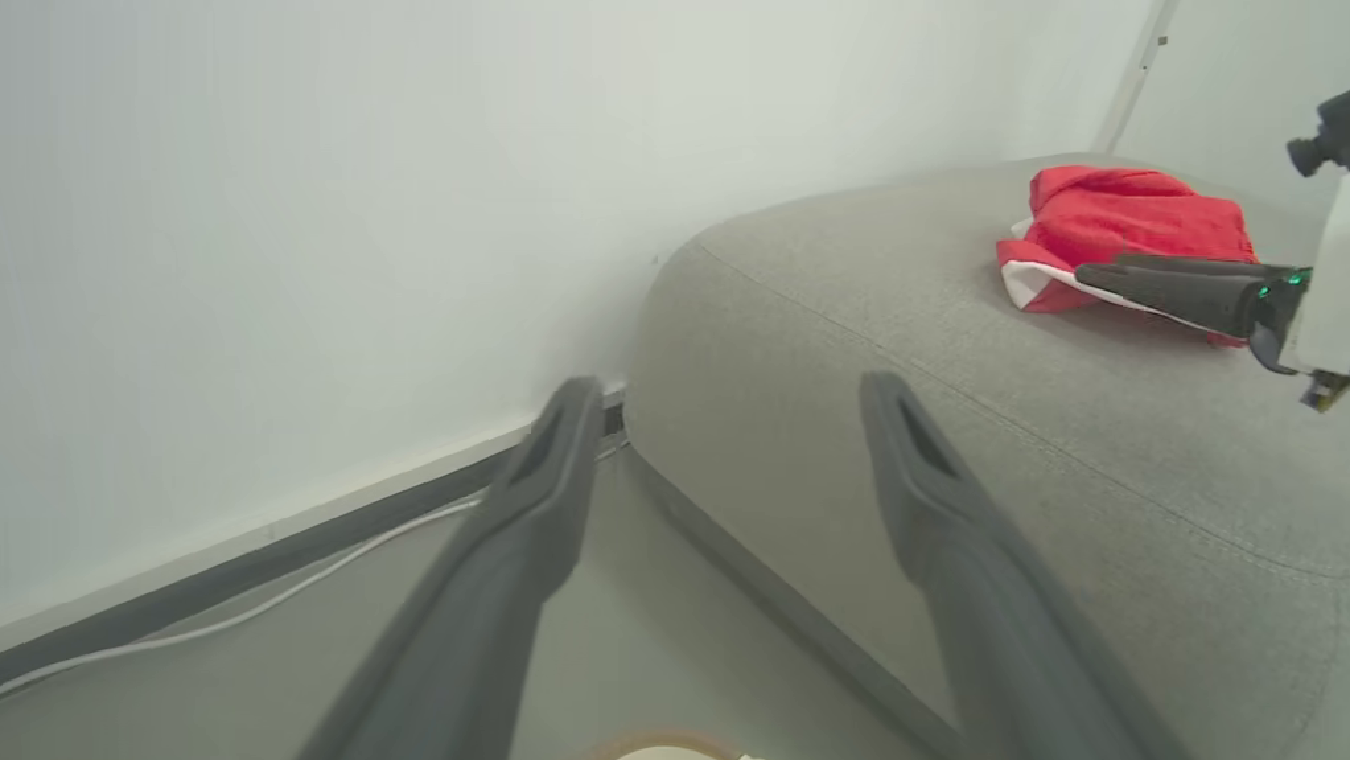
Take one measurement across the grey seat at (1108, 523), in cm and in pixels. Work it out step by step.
True span ≈ 51.7 cm
Endpoints: (744, 216), (1336, 715)
Apparent span = √((1336 − 744)² + (715 − 216)²) = 774 px
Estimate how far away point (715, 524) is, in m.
0.575
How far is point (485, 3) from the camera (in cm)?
47.7
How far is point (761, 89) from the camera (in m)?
0.733
